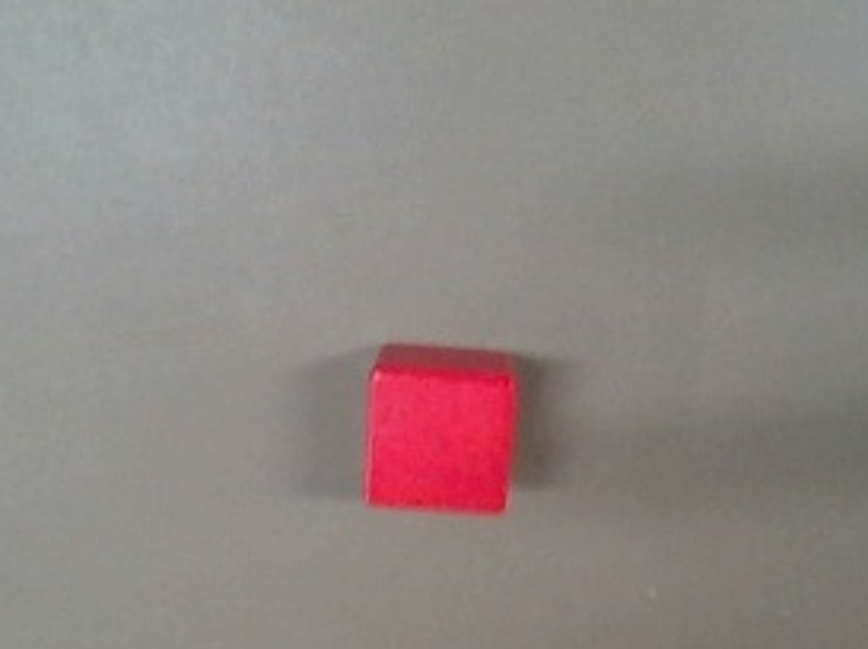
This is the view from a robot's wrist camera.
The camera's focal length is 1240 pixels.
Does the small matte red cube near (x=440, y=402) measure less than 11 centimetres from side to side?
Yes

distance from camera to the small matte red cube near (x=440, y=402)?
Approx. 42.4 centimetres

